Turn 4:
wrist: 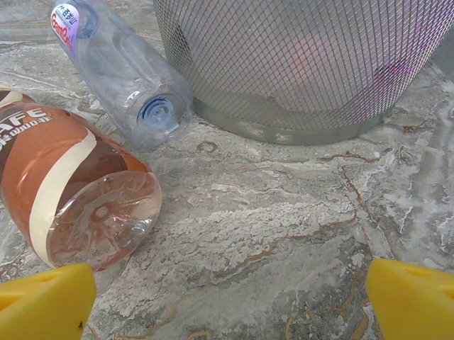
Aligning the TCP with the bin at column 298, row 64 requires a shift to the right.
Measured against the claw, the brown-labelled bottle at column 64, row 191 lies left.
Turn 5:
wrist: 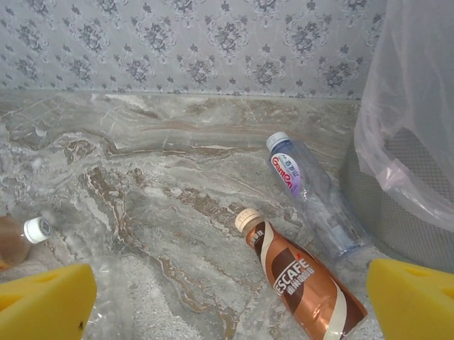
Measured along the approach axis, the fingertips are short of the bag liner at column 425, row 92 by 9.6 centimetres.
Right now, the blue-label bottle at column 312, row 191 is 25.1 centimetres from the gripper tips.
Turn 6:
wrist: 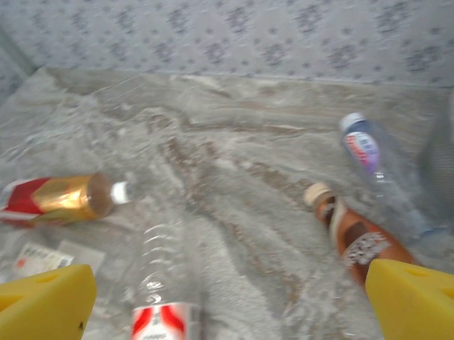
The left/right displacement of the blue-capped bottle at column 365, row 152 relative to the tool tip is 16.7 centimetres right.
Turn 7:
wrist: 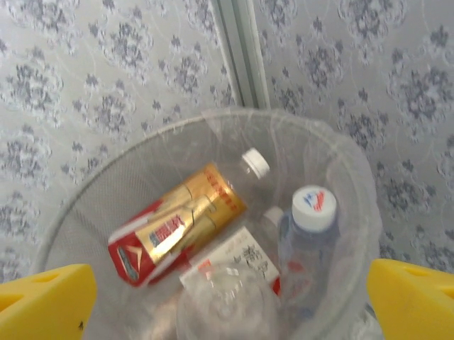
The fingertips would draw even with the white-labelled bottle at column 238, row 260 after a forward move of 13.0 centimetres.
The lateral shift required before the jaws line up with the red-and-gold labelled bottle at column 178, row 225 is 4.8 centimetres left.
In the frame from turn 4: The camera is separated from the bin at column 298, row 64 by 14.9 centimetres.
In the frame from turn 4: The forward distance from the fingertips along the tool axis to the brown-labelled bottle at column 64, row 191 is 2.0 centimetres.
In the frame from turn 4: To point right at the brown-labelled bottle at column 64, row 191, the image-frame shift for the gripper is up.
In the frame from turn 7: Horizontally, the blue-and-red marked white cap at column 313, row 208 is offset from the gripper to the right.
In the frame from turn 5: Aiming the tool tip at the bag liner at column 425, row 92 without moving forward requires 11.6 centimetres right and 4.5 centimetres up.
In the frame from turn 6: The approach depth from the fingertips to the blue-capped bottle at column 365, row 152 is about 24.1 centimetres.
